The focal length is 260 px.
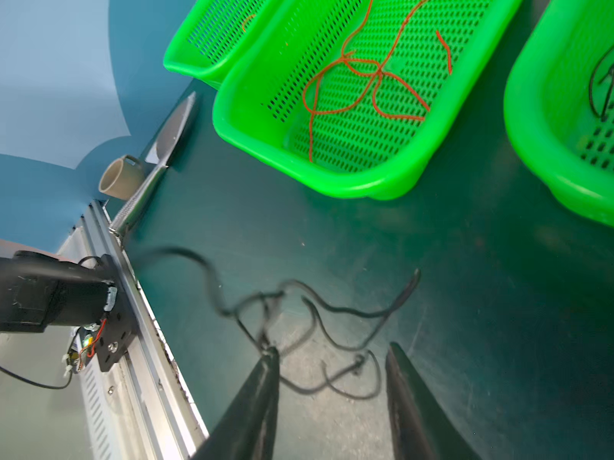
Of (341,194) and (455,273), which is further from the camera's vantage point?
(455,273)

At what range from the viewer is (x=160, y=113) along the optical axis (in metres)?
0.66

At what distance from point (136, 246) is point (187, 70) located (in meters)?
0.30

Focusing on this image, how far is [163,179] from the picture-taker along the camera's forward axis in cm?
51.9

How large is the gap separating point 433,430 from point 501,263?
0.18m

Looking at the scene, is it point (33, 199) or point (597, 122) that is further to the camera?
point (33, 199)

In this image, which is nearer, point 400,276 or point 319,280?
point 400,276

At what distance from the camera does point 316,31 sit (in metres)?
0.35

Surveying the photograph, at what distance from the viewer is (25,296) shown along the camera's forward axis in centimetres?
35.3

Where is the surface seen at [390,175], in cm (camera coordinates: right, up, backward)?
(5.5, 3.4, -16.4)

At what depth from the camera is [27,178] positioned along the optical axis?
0.57m

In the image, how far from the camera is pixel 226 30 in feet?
1.66

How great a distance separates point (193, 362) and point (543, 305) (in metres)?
0.35

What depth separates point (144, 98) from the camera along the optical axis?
627mm

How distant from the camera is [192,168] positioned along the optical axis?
481 millimetres

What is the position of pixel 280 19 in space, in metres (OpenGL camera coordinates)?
(-0.032, 0.247, -0.315)

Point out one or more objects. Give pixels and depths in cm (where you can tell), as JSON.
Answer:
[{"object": "dark green mat", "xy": [495, 279], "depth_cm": 19.3}, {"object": "green perforated plastic basket", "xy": [534, 151], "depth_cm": 12.2}, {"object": "thin black cable", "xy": [355, 314]}]

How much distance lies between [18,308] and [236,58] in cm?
39.1
